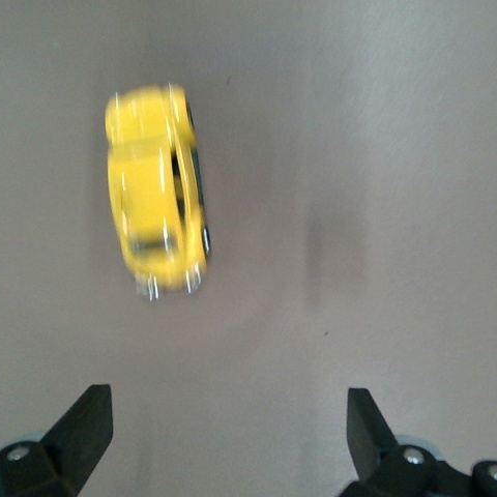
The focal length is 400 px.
Find the car and give the pixel. Don't guess: give "N/A" if it isn't shown.
[157, 205]

